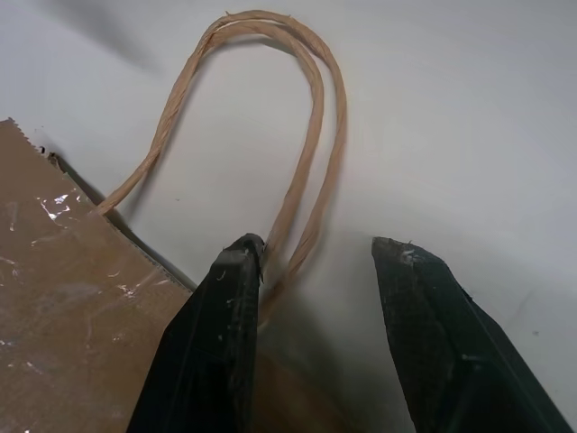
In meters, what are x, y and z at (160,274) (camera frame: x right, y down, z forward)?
(-0.040, 0.017, 0.111)

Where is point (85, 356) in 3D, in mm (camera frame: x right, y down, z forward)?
(-59, 40, 103)

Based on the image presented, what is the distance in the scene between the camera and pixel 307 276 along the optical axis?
0.349ft

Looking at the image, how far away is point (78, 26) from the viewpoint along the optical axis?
17.4 centimetres

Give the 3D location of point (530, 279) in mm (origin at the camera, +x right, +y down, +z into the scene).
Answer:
(58, 15, 86)

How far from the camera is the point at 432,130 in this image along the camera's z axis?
0.335 feet

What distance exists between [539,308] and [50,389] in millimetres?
131

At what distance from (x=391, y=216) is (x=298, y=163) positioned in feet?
0.111

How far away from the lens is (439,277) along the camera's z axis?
0.082 meters

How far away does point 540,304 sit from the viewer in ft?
0.275

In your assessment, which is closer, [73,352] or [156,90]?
[73,352]

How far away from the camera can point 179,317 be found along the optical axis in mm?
72

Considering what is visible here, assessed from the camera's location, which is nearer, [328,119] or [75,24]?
[328,119]

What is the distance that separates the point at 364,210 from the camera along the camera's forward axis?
0.104 meters

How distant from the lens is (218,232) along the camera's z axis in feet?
0.396

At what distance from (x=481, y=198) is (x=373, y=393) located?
58 millimetres

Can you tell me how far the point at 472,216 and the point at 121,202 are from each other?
123 mm

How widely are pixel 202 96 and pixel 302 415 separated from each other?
112 millimetres

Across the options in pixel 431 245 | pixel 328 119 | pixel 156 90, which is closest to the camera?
pixel 431 245

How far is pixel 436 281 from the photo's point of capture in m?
0.080

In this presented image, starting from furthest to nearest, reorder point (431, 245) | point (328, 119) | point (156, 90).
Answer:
point (156, 90)
point (328, 119)
point (431, 245)

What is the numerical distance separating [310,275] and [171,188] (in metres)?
0.062

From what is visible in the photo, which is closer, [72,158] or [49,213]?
[49,213]
